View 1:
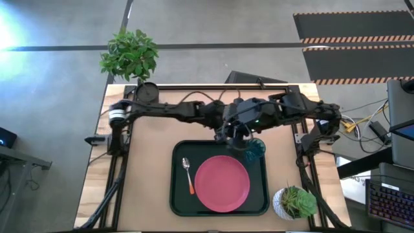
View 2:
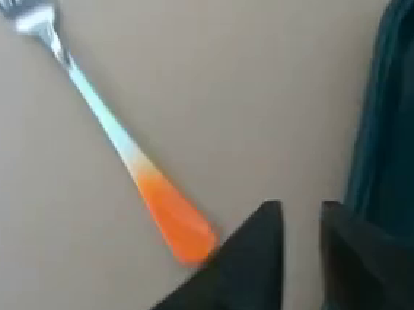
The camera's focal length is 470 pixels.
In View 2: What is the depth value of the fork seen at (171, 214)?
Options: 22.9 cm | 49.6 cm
22.9 cm
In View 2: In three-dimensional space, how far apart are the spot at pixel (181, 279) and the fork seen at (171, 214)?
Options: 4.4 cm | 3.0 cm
3.0 cm
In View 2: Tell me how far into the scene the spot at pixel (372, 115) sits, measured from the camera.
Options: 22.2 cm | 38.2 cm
22.2 cm
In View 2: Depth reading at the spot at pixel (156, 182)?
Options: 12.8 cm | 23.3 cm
23.3 cm
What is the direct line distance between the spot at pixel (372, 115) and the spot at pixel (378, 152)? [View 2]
1.9 cm
